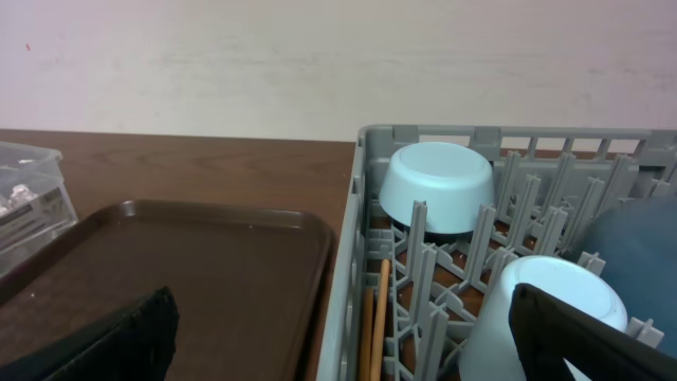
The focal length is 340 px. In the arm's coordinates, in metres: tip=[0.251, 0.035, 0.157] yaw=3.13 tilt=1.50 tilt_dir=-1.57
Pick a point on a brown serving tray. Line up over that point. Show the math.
Brown serving tray: at (236, 257)
Spot straight below the gripper: below the picture
Offset right in the picture ≈ -0.116 m
Offset up in the picture ≈ 0.216 m
Picture right, in the arm's axes = (cos(yaw), sin(yaw)) = (cos(3.13), sin(3.13)) = (-1.000, 0.012)
Picture up, in the arm's axes = (-sin(yaw), cos(yaw)) = (-0.012, -1.000)
Move = offset right × picture right + offset up × picture up = -0.116 × (-1.000, 0.012) + 0.216 × (-0.012, -1.000) = (0.113, -0.217) m
Target = tip + move = (0.251, 0.035) + (0.113, -0.217) = (0.364, -0.182) m
Distance to move = √(0.113² + (-0.217)²) = 0.245 m
Lined up already (within 0.02 m)? 0.245 ≥ 0.02, so no
